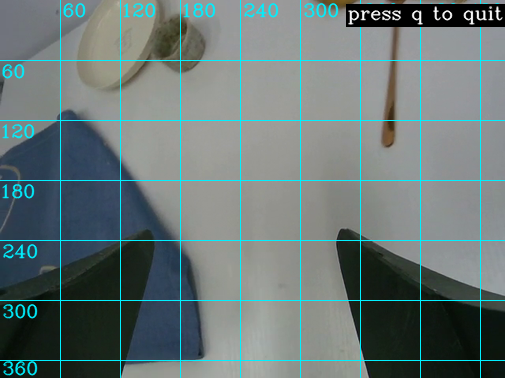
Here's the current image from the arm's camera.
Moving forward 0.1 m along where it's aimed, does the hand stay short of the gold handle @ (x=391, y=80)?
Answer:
yes
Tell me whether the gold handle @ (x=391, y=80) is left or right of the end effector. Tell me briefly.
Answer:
Right!
